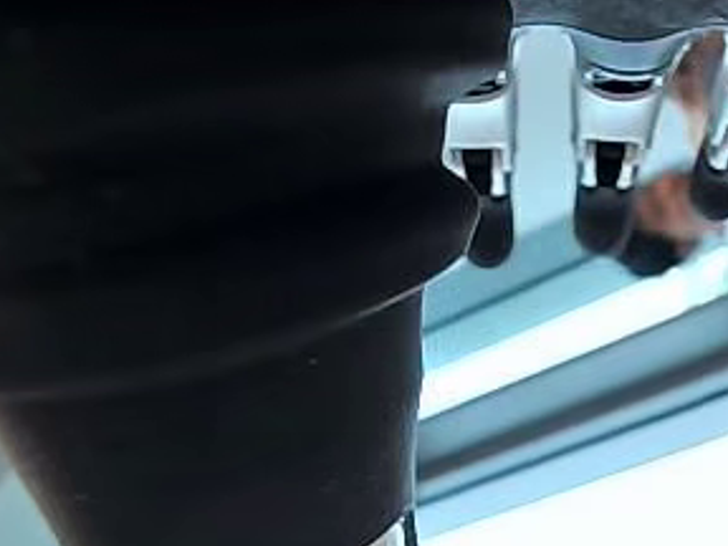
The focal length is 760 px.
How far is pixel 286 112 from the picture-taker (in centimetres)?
5.5

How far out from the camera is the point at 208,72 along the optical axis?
0.053 meters

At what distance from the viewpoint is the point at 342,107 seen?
0.056 meters

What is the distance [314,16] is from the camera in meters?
0.054

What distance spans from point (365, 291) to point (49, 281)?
20 millimetres

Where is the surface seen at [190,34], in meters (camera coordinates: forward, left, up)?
(0.053, 0.010, 0.014)

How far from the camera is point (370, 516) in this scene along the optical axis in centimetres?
6.4

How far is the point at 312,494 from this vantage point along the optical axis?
60mm

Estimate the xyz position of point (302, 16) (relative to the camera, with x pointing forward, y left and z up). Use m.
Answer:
(0.054, 0.003, 0.016)

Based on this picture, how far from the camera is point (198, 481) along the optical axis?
2.30 inches

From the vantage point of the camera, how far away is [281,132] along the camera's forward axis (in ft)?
0.180

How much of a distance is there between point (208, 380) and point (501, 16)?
0.115 feet

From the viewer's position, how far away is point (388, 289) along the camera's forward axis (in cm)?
5.8

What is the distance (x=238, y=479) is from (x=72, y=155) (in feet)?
0.078

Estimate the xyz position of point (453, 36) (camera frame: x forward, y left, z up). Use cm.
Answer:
(5.9, -0.7, 1.6)
